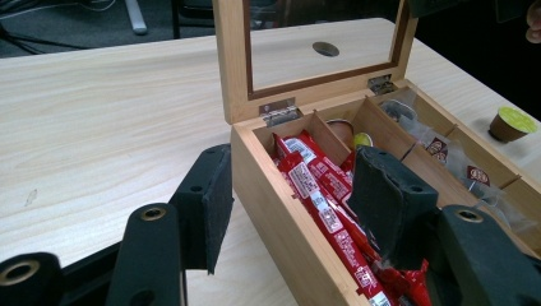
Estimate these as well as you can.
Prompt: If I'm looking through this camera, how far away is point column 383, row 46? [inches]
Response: about 11.8 in

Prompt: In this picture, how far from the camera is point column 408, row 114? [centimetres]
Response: about 29.3 cm

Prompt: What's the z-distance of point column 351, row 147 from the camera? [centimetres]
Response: about 27.1 cm

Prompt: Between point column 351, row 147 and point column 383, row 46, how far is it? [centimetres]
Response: about 12.3 cm

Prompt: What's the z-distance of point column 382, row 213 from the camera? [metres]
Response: about 0.084 m

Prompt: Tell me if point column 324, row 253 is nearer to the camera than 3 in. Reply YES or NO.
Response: NO

